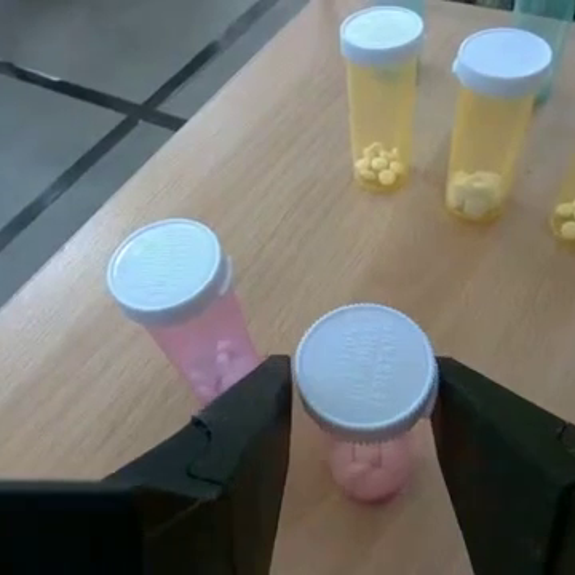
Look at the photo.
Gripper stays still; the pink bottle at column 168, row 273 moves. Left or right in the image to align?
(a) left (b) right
(b)
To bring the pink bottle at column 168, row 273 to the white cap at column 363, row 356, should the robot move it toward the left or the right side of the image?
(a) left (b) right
(b)
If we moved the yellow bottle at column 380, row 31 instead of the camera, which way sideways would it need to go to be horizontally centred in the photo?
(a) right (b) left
(b)
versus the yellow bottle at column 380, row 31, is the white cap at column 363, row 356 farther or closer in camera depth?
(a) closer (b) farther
(a)
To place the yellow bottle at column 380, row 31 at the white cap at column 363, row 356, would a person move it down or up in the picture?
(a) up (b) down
(b)
